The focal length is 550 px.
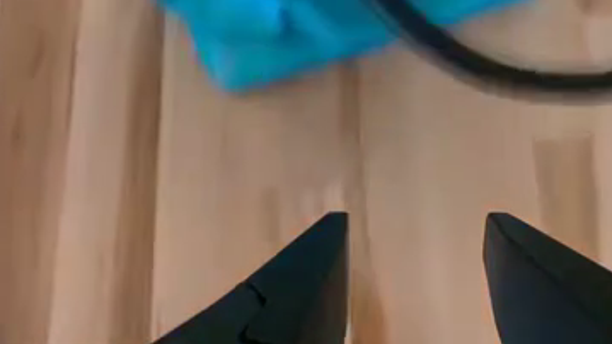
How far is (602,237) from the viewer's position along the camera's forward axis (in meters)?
0.249

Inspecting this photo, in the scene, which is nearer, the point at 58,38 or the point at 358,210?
the point at 358,210

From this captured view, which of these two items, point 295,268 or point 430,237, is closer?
point 295,268

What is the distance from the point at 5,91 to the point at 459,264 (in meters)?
0.239

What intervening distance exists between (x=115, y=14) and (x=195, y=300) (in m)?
0.154

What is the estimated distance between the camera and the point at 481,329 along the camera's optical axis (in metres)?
0.245

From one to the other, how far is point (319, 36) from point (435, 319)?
5.78 inches

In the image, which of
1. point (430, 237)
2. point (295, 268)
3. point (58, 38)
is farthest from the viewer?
point (58, 38)

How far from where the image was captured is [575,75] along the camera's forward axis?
26.8 cm

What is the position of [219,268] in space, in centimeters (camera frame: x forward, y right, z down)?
(26.2, -3.9, 4.4)

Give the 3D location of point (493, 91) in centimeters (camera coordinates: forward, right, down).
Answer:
(27.1, 9.6, -4.1)

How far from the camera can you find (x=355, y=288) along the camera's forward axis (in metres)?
0.254

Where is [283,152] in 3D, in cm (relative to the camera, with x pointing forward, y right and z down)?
(27.3, -1.0, -1.0)

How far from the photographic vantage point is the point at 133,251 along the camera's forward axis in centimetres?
26.7

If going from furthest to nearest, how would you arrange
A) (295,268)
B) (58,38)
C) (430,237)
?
(58,38)
(430,237)
(295,268)

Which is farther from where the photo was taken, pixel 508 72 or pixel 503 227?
pixel 508 72

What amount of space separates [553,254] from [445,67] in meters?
0.207

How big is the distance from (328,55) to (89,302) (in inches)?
6.26

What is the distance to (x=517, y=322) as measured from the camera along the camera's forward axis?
0.087m

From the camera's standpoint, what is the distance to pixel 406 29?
27.6 centimetres

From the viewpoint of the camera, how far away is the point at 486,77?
10.68 inches

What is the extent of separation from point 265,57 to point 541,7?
15.0cm

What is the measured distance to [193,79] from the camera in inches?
11.27
